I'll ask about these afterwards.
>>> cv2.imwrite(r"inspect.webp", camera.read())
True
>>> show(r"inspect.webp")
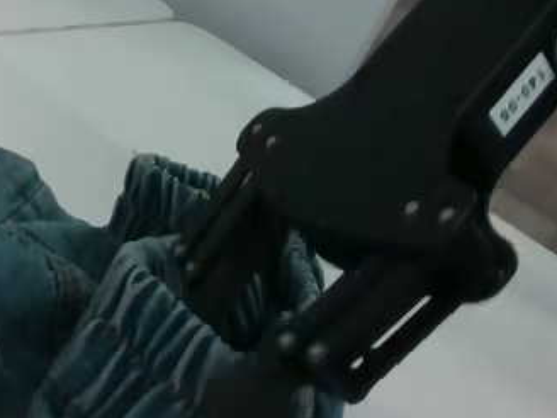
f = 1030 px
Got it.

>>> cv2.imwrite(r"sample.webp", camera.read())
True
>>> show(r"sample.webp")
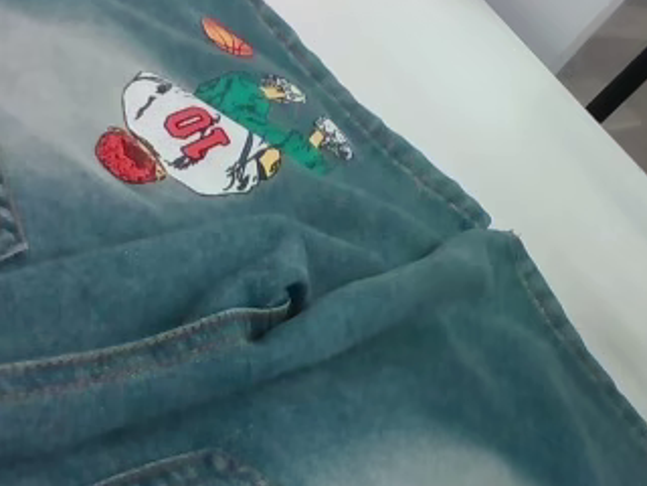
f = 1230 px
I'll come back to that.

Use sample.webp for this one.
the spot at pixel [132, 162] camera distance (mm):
447
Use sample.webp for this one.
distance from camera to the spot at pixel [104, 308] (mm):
360
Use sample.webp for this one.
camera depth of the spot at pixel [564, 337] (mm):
565
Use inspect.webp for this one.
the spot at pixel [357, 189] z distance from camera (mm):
287
